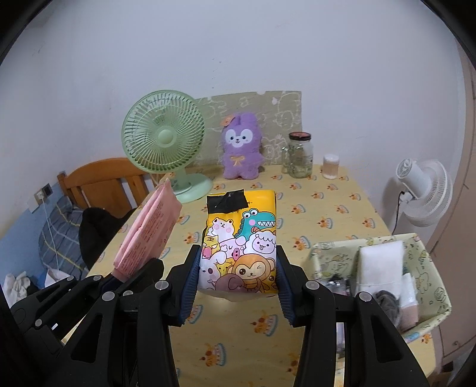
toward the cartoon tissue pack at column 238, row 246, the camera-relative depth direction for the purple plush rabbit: closer
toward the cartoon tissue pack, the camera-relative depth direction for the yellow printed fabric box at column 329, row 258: closer
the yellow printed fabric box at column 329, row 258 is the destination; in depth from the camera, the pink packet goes farther
